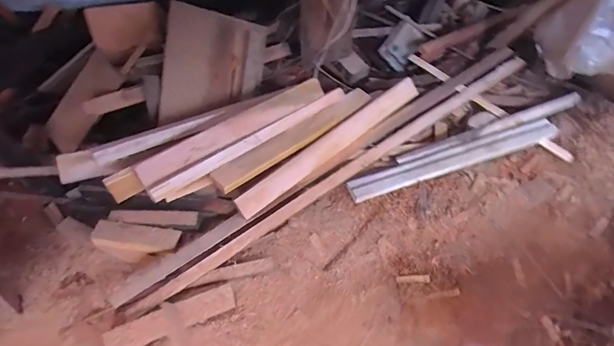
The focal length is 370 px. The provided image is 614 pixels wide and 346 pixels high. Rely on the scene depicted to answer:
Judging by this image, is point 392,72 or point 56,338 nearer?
point 56,338

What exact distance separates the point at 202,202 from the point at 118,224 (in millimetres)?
336

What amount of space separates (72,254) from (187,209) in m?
0.484

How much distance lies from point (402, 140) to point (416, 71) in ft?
1.874

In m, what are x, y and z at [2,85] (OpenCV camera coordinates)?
(-1.450, -0.414, 1.778)

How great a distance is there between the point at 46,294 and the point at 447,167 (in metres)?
1.697

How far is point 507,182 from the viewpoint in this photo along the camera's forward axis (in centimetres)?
163.9

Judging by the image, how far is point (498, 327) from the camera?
1.272 metres

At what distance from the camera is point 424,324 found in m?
1.291

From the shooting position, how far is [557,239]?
1535 mm

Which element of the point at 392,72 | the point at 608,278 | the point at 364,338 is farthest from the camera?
the point at 392,72

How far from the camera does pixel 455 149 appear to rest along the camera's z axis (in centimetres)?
171.4

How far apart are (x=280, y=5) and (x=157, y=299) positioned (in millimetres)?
1420

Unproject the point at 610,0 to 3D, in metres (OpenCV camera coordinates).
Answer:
(1.323, -0.754, 1.618)

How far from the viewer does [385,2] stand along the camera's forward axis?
1941 mm

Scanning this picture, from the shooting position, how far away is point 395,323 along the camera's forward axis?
1.300 m

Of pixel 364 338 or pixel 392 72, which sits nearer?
pixel 364 338

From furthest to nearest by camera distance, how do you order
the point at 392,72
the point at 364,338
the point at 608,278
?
the point at 392,72, the point at 608,278, the point at 364,338

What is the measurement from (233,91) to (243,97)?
0.219ft

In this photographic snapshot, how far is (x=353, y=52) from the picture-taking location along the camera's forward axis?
2.026m

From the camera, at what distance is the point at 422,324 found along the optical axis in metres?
1.293

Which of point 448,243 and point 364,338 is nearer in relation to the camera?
point 364,338

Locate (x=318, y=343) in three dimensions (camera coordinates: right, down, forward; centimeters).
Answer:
(4.0, 58.3, 127.0)
